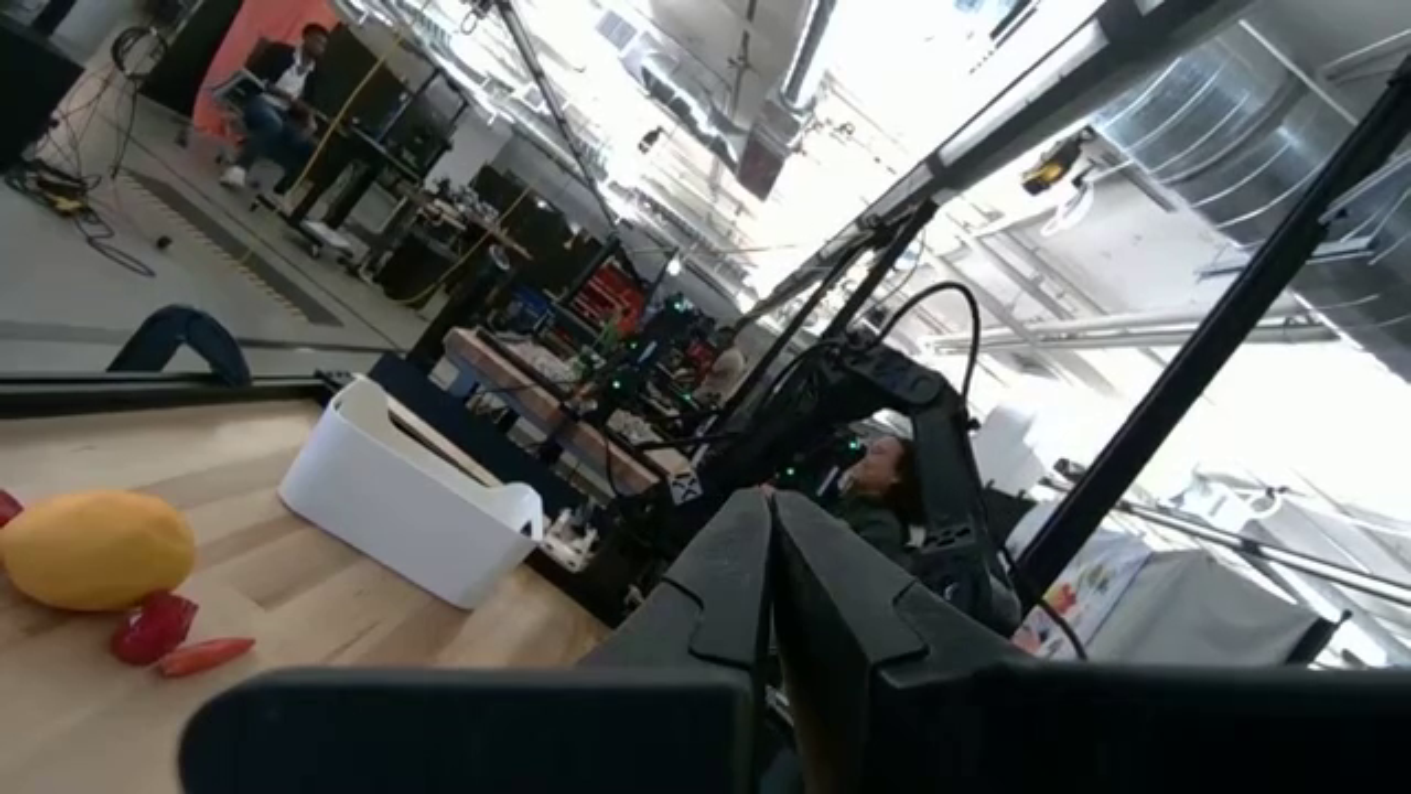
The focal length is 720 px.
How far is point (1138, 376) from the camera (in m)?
4.191
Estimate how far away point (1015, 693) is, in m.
0.039
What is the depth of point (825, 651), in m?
0.074
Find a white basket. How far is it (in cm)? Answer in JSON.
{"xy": [444, 528], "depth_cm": 55.0}
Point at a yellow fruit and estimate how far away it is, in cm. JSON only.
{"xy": [100, 543], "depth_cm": 31.9}
